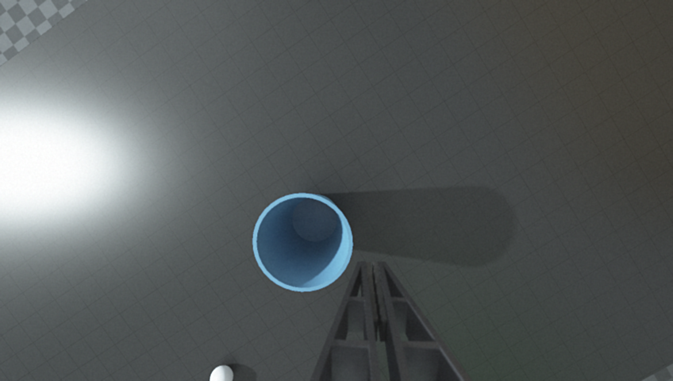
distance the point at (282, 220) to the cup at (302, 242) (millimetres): 41
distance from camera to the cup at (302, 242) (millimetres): 344
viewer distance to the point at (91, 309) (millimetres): 373
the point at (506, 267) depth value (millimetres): 355
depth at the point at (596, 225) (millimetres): 348
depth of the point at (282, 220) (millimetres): 317
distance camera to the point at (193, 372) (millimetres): 377
